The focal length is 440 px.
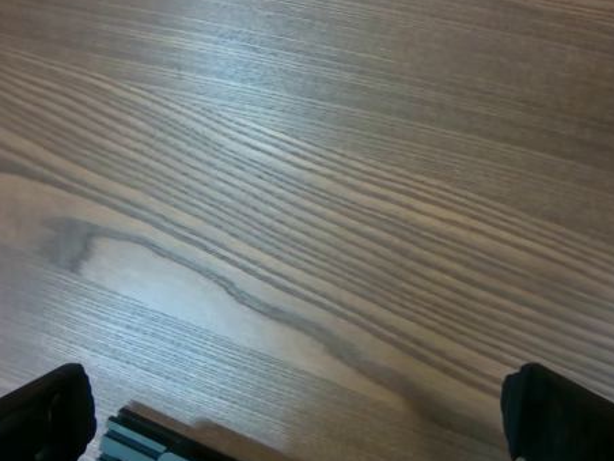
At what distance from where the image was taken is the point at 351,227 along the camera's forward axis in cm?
29.4

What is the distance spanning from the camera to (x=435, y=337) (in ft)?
0.940

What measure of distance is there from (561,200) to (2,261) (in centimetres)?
40.9

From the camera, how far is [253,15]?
0.301 metres

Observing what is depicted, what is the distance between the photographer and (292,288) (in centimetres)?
30.3

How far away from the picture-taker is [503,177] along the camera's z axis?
27.5 cm

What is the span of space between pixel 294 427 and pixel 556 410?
254 mm

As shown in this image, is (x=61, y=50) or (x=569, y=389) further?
(x=61, y=50)

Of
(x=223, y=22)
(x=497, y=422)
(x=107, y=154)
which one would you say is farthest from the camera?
(x=107, y=154)

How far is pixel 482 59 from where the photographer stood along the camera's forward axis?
0.275 meters

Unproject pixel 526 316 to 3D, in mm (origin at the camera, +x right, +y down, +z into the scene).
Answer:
(137, 54, 275)

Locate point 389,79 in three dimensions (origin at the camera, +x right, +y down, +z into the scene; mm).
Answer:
(53, -98, 286)

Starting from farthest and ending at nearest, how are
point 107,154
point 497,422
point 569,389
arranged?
point 107,154
point 497,422
point 569,389

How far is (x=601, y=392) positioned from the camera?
26.8 centimetres

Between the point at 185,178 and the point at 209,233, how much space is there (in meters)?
0.043

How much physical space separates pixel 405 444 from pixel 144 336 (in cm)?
19.9

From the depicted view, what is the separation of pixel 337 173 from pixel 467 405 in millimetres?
173

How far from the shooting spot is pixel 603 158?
264 mm

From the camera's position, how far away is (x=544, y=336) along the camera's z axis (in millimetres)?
274

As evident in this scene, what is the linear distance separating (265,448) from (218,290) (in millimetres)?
117

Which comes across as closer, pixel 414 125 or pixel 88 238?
pixel 414 125

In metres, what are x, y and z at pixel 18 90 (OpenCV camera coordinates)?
(-0.224, -0.109, 0.338)

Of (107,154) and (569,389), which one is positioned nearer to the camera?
(569,389)
